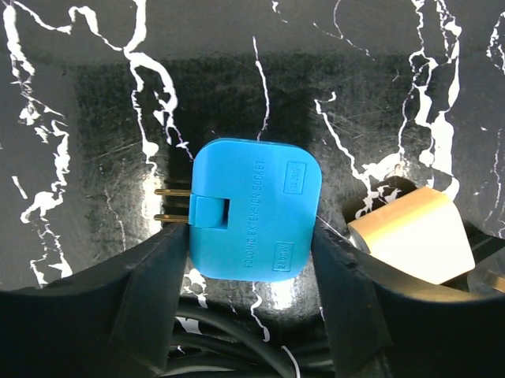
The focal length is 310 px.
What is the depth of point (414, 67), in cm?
14.1
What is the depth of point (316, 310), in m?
0.17
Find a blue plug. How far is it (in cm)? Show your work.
Location: (256, 189)
Opposite edges: (246, 280), (260, 142)
Apparent size = sqrt((260 - 246)**2 + (280 - 142)**2) = 139 px
True size ~ 6.1 cm
Distance = focal length * true size / apparent size = 310 * 6.1 / 139 = 13.6 cm
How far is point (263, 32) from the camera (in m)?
0.13
